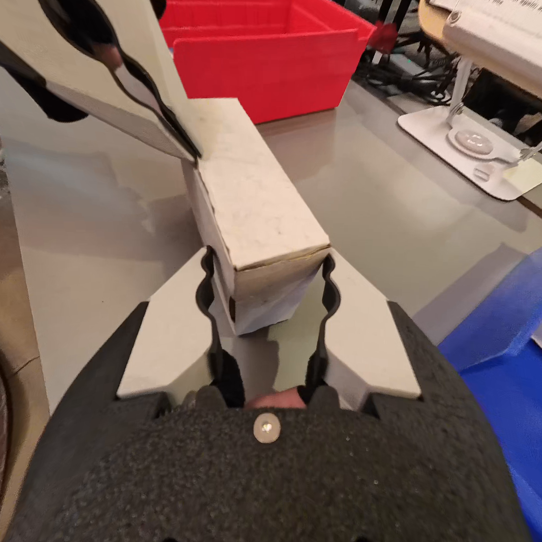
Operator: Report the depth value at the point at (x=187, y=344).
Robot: 73 mm
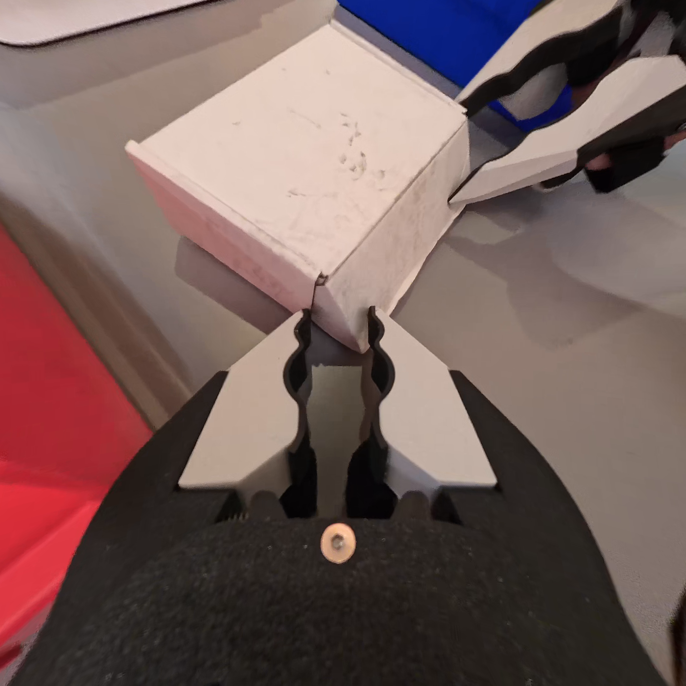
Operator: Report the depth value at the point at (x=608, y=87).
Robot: 135 mm
